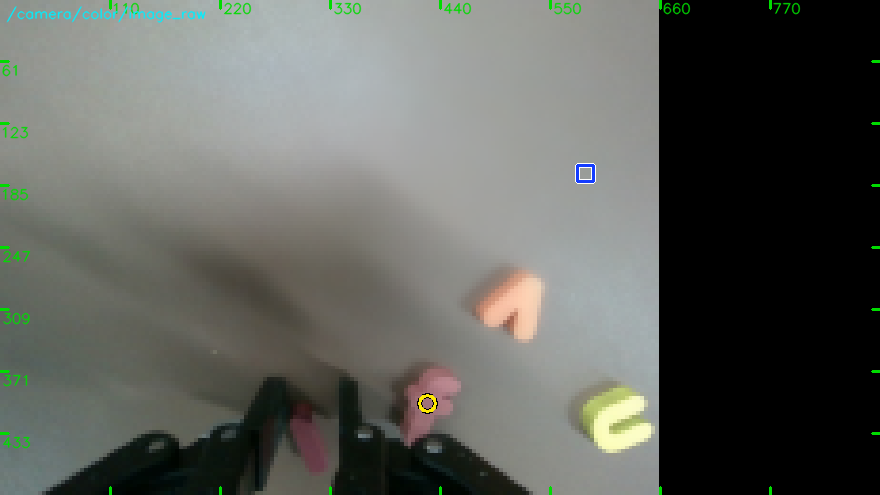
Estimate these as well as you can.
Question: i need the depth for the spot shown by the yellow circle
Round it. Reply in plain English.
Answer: Estimated at 15 cm.

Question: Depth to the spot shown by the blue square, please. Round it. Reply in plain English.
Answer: Around 14 cm.

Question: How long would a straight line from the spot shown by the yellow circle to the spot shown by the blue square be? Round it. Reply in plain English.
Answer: approx 10 cm

